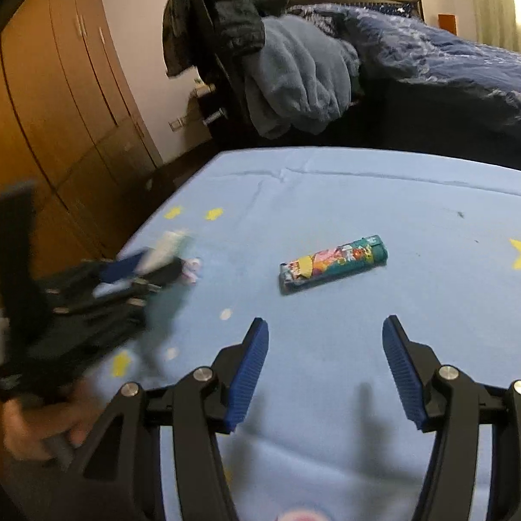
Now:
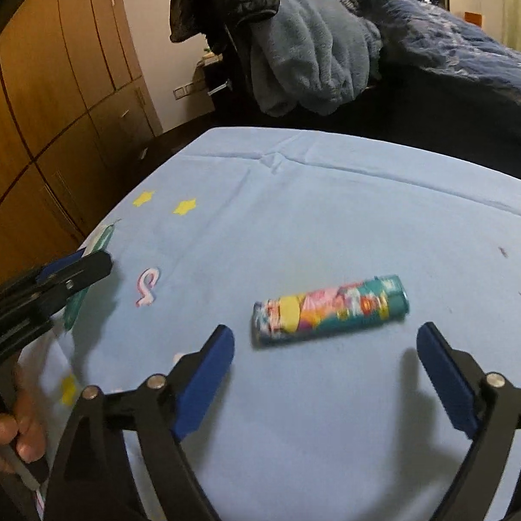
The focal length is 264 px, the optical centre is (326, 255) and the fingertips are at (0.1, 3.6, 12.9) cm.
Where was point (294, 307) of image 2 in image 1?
[308, 261]
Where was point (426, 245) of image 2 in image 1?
[398, 216]
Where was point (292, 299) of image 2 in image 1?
[306, 257]
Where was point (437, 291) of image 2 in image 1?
[408, 243]
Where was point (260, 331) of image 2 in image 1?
[286, 280]
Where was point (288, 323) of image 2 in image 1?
[305, 272]
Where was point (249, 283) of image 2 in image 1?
[273, 257]
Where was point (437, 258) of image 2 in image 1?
[407, 223]
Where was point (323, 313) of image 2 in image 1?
[328, 262]
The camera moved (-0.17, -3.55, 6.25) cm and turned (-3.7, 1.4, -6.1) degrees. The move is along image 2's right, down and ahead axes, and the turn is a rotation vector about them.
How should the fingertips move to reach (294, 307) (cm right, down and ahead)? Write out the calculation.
Same point in image 1: (308, 261)
Lens distortion: small
Without the rotation = (308, 261) rotated by (3.7, -1.4, 6.1) degrees = (302, 242)
Shift in y = 242 − 307 = -65 px
Pixels from centre = 242 − 255 = -13 px
Depth = (focal length × move down − pixels from centre × move ahead) ÷ shift = (264 × (-3.55) − (-13) × 6.25) ÷ (-65) = (-937.2 − (-81.25)) ÷ (-65) = -855.95 ÷ (-65) = 13.2 cm
Right of the camera = (x − centre x) × depth ÷ focal length = (294 − 326) × 13.2 ÷ 264 = -1.6 cm
Down from the camera = (y − centre y) × depth ÷ focal length = (307 − 255) × 13.2 ÷ 264 = 2.6 cm
From the fingertips = (right, down, depth) − fingertips = (-1.6, 2.6, 13.2) − (0.1, 3.6, 12.9) = (-1.7, -1.0, 0.3) cm
Between the fingers? maybe
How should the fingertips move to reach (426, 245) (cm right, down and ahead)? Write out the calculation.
Same point in image 1: (398, 216)
Lens distortion: small
Without the rotation = (398, 216) rotated by (3.7, -1.4, 6.1) degrees = (397, 206)
Shift in y = 206 − 245 = -39 px
Pixels from centre = 206 − 255 = -49 px
Depth = (focal length × move down − pixels from centre × move ahead) ÷ shift = (264 × (-3.55) − (-49) × 6.25) ÷ (-39) = (-937.2 − (-306.25)) ÷ (-39) = -630.95 ÷ (-39) = 16.2 cm
Right of the camera ≈ 6.4 cm
Down from the camera ≈ -0.6 cm
From the fingertips = (right, down, depth) − fingertips = (6.4, -0.6, 16.2) − (0.1, 3.6, 12.9) = (6.3, -4.2, 3.3) cm
Between the fingers? no
